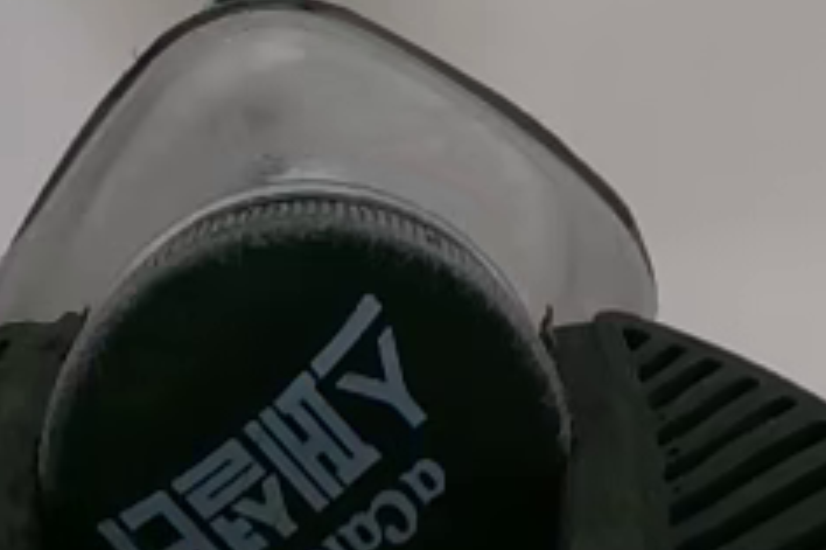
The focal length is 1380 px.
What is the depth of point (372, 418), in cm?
9.7
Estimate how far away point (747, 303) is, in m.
0.34
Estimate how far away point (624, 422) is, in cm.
10.2
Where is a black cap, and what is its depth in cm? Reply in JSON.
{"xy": [302, 439], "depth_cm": 9.7}
